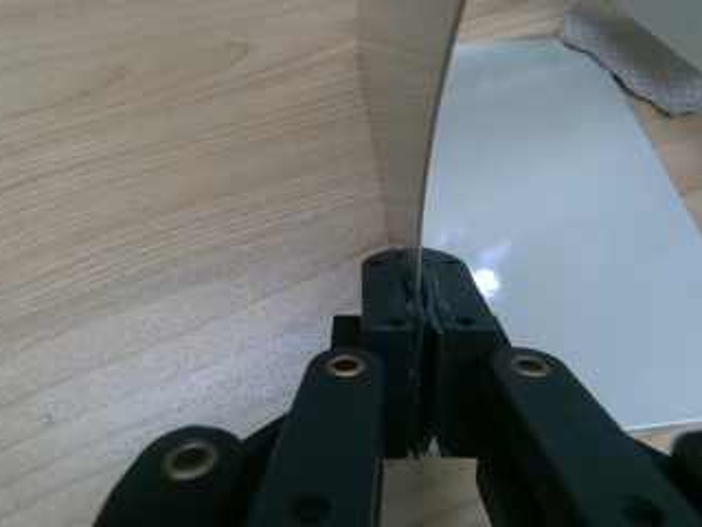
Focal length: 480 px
### I'd like to know how much farther the cloth located at <630, 55> is than the desk located at <115, 220> from where the camera is. Round it.
About 4cm

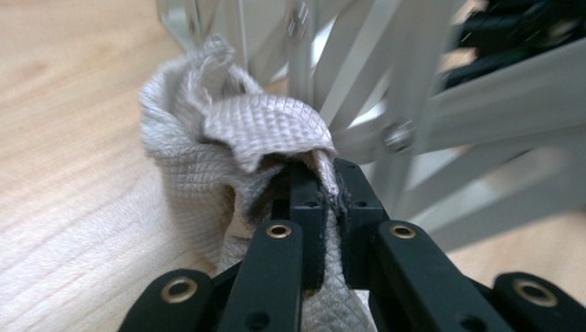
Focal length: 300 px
### I'd like to know how much farther point <35, 31> is than point <137, 216> from where the camera is. Round it.
About 3cm

